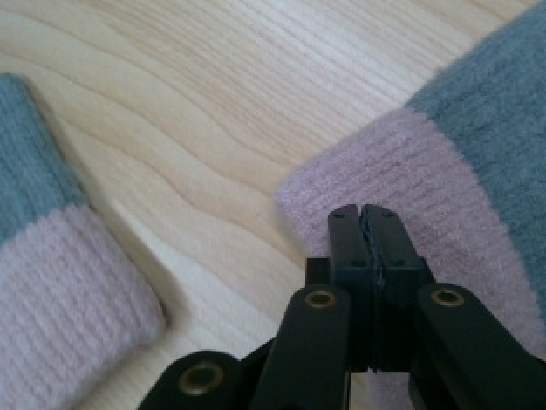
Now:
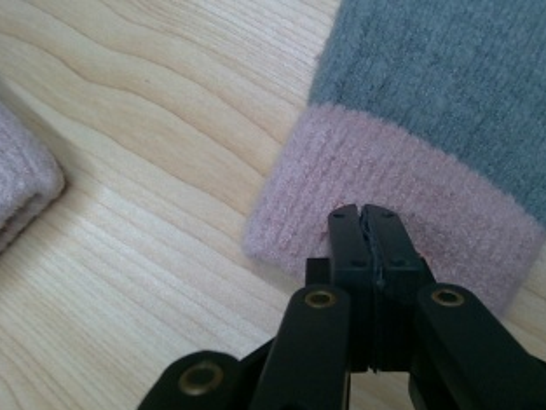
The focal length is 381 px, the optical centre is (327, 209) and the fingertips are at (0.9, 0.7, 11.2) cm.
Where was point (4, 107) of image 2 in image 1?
[109, 236]
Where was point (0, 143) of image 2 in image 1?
[108, 287]
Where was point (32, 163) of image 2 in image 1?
[138, 311]
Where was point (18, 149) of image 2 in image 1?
[125, 294]
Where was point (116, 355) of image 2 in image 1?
out of view
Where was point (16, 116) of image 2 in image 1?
[121, 246]
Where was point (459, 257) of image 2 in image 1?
out of view
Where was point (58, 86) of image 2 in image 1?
[162, 209]
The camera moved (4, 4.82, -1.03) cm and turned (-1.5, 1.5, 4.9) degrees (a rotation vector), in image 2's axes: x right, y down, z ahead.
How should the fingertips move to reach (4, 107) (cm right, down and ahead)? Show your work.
In image 1: (109, 236)
Lens distortion: small
Without the rotation = (109, 236) rotated by (1.5, -1.5, -4.9) degrees = (99, 246)
Parallax in y = 246 − 107 = 139 px
Pixels from centre = 246 − 209 = 37 px
Depth = (focal length × move down − pixels from centre × move ahead) ÷ parallax = (381 × 4.82 − 37 × (-1.03)) ÷ 139 = (1836.42 − (-38.11)) ÷ 139 = 1874.53 ÷ 139 = 13.5 cm
Right of the camera ≈ -11.6 cm
Down from the camera ≈ -3.7 cm
Offset = (right, down, depth) − fingertips = (-11.6, -3.7, 13.5) − (0.9, 0.7, 11.2) = (-12.5, -4.4, 2.3) cm
Between the fingers? no
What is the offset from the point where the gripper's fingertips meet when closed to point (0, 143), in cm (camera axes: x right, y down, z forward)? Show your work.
In image 1: (108, 287)
Lens distortion: small
Without the rotation = (108, 287) rotated by (1.5, -1.5, -4.9) degrees = (103, 297)
Parallax in y = 297 − 143 = 154 px
Pixels from centre = 297 − 209 = 88 px
Depth = (focal length × move down − pixels from centre × move ahead) ÷ parallax = (381 × 4.82 − 88 × (-1.03)) ÷ 154 = (1836.42 − (-90.64)) ÷ 154 = 1927.06 ÷ 154 = 12.5 cm
Right of the camera = (x − centre x) × depth ÷ focal length = (0 − 327) × 12.5 ÷ 381 = -10.7 cm
Down from the camera = (y − centre y) × depth ÷ focal length = (143 − 209) × 12.5 ÷ 381 = -2.2 cm
Offset = (right, down, depth) − fingertips = (-10.7, -2.2, 12.5) − (0.9, 0.7, 11.2) = (-11.6, -2.9, 1.3) cm
Between the fingers? no
